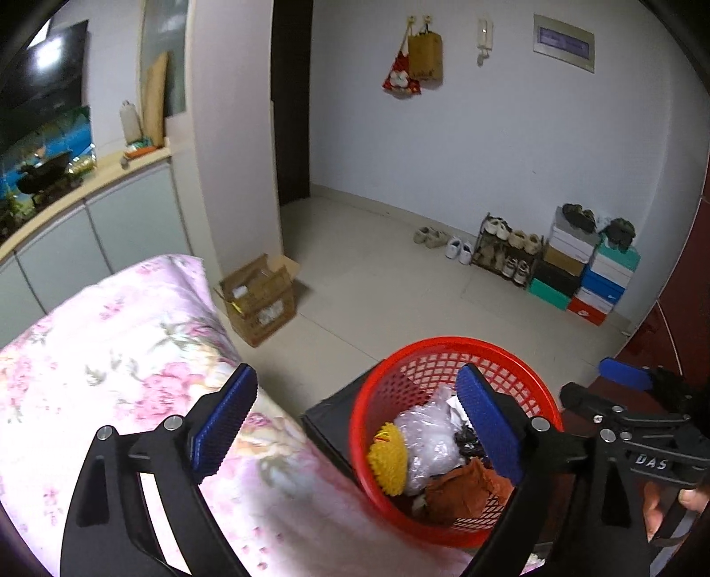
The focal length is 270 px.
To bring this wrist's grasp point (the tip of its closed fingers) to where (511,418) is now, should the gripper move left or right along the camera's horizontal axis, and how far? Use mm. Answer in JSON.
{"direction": "right", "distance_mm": 50}

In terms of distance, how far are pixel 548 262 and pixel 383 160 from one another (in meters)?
1.327

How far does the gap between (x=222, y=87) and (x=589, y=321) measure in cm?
215.1

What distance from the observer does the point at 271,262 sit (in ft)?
3.704

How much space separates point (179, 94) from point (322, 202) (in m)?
1.671

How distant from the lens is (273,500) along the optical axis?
133 mm

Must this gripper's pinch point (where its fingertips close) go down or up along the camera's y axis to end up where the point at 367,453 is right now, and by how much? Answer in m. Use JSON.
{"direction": "down", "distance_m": 0.090}

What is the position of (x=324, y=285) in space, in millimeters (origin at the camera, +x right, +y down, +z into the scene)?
(-154, -49, 1385)

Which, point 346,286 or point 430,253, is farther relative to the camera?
point 430,253

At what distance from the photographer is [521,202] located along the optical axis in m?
1.401

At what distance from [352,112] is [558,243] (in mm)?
1660

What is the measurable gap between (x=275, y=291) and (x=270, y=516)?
956mm

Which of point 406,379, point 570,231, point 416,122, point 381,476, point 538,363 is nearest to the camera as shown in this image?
point 381,476

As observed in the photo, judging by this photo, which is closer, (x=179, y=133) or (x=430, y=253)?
(x=179, y=133)

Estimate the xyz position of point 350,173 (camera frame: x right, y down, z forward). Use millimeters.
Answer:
(-34, -971, 2052)

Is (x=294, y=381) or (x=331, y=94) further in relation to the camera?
(x=331, y=94)

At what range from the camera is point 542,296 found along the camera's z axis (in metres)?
1.360

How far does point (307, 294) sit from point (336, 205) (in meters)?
1.119

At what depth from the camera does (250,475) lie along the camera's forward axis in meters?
0.144

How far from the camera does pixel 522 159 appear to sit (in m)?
1.252

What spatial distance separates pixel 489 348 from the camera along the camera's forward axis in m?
0.260

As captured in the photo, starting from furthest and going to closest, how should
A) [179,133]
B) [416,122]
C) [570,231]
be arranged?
[416,122] > [570,231] > [179,133]

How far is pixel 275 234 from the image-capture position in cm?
111.1

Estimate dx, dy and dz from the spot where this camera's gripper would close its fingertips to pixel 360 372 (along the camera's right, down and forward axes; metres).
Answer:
(0.025, 0.257, 0.875)

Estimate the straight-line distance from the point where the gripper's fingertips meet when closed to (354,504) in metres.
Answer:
0.109

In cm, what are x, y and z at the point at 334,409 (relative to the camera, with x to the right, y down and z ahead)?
(-2.9, 16.6, 36.9)

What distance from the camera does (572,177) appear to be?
1.105 meters
